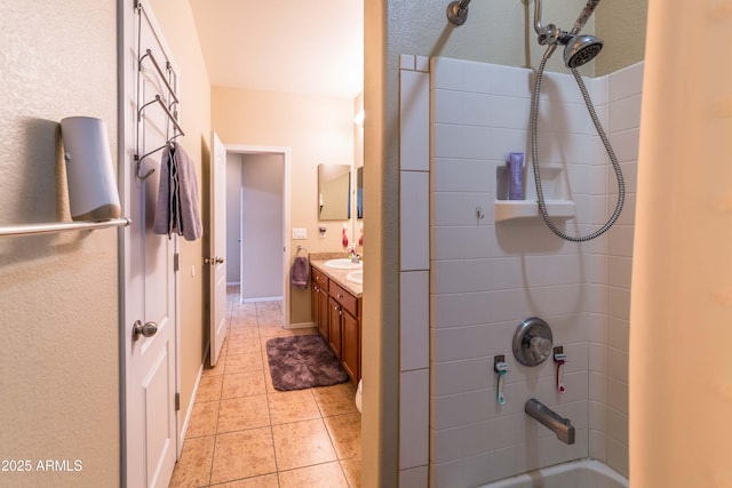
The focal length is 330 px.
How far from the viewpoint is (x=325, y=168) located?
3988mm

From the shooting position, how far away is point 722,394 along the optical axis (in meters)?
0.23

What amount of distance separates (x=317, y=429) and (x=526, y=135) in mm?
2071

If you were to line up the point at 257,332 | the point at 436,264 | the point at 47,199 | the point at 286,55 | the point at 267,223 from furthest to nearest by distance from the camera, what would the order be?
the point at 267,223 → the point at 257,332 → the point at 286,55 → the point at 436,264 → the point at 47,199

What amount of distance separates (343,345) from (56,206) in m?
2.27

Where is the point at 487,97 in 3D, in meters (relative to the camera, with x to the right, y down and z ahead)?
(0.42, -0.51, 1.15)

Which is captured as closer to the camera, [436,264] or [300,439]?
[436,264]

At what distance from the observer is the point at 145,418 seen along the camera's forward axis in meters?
1.31

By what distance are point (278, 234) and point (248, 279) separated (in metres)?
0.88

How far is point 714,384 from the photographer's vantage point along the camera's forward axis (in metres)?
0.23

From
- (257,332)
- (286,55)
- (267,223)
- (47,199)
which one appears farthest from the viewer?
(267,223)

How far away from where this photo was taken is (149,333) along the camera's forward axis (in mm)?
1175

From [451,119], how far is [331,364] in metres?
2.56

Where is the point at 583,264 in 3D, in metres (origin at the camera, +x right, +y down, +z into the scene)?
(0.87, 0.08, 1.31)

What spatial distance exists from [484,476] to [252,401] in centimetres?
183

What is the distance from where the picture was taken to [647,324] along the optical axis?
0.27 meters

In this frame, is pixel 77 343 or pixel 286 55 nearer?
pixel 77 343

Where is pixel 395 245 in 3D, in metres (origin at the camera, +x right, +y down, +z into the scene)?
(0.10, 0.00, 1.11)

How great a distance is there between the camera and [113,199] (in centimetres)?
77

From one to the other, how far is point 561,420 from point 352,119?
3.75 m

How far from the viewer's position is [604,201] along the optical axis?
1.29 meters

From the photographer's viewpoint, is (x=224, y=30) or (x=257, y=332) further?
(x=257, y=332)

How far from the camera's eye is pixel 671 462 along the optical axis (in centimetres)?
26
